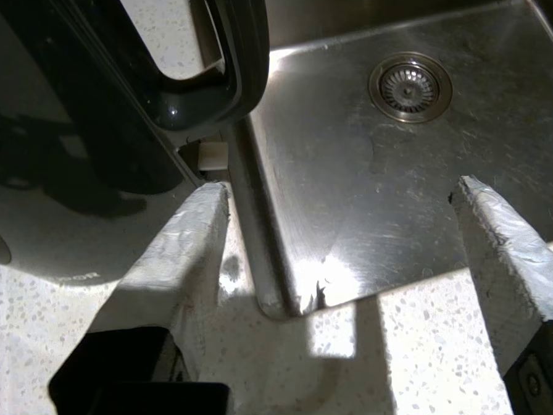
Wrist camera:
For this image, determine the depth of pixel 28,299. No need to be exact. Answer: 10 inches
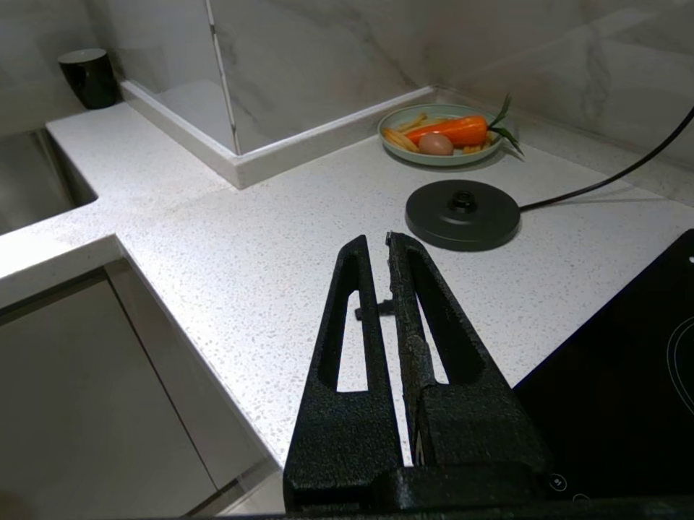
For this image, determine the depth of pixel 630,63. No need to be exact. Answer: 23 inches
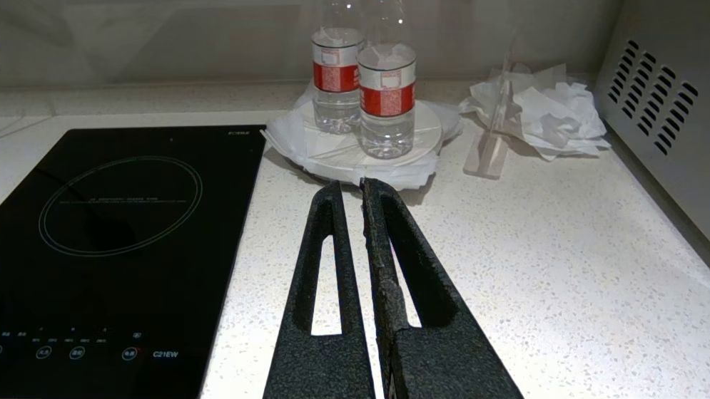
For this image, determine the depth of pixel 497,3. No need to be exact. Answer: 25 inches
